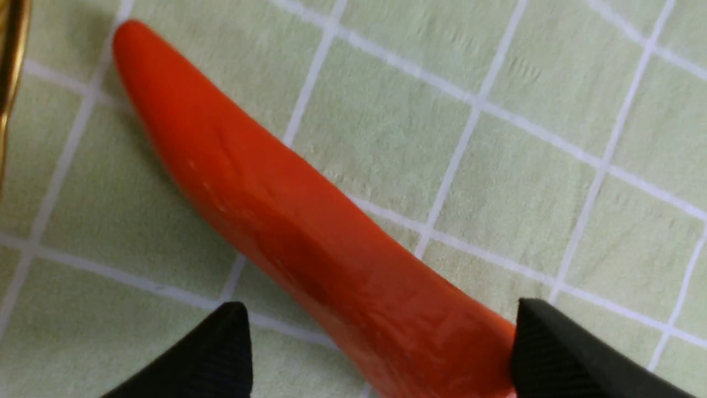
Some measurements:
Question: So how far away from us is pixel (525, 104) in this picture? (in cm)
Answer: 18.0

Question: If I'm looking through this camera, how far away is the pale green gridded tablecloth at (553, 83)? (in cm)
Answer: 18.1

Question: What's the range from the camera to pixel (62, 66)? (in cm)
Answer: 14.3

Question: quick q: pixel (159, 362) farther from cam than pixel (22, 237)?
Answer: no

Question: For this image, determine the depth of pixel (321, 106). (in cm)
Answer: 16.2

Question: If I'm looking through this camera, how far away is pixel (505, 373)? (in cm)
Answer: 12.3

